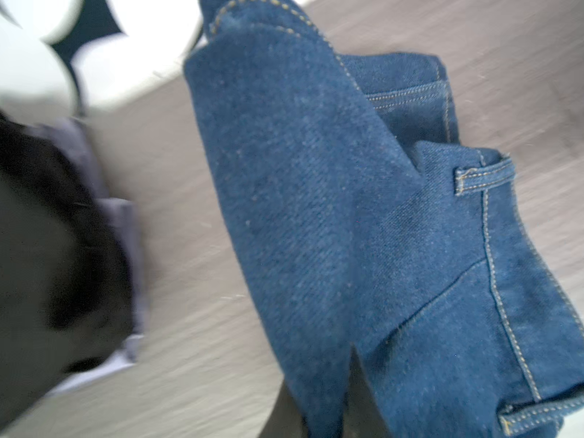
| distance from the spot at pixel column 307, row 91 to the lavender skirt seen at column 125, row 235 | 26.3 cm |
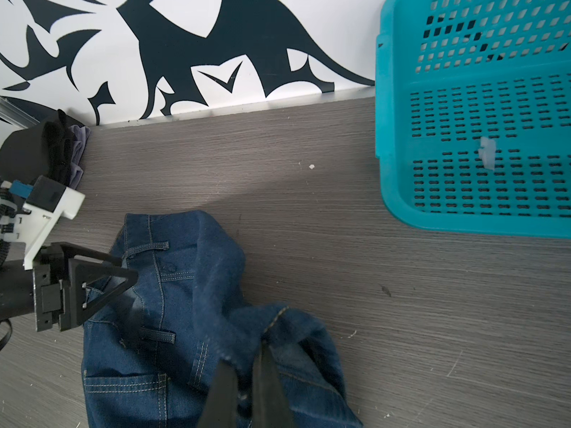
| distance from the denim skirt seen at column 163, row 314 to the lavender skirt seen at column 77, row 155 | 45.2 cm |
